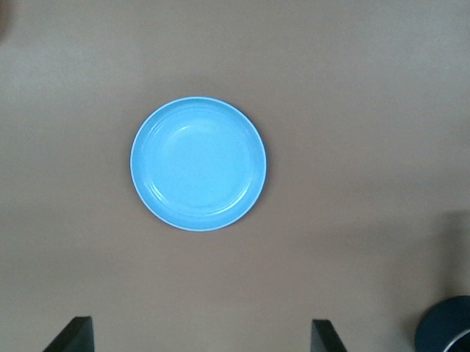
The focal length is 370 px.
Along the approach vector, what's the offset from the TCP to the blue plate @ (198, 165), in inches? Ignoring sideways offset, the blue plate @ (198, 165) is ahead of the fingertips along the approach axis by 15.7 inches.
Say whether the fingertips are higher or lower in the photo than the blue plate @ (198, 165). The fingertips are lower in the photo.
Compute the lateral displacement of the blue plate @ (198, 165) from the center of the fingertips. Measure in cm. In the left-right direction, the blue plate @ (198, 165) is displaced from the claw by 3.3 centimeters left.
